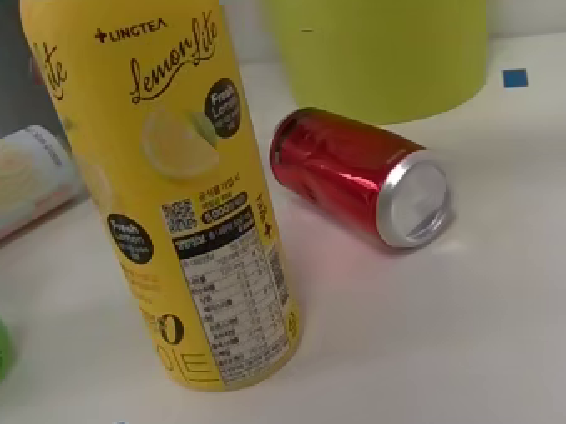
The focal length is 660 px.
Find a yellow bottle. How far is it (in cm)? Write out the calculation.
Position in the image: (169, 194)
Edge pixels: (64, 126), (234, 56)
Size in pixels = sqrt((234 - 64)**2 + (126 - 56)**2) = 184 px
Physical size ~ 5.9 cm
Depth = focal length * physical size / size in pixels = 660 * 5.9 / 184 = 21.2 cm
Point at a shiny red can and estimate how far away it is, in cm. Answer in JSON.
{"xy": [353, 177], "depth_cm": 33.1}
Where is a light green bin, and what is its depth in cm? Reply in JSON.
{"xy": [379, 29], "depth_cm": 43.6}
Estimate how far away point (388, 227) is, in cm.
32.5
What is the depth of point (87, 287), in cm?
35.2
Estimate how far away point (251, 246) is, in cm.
24.6
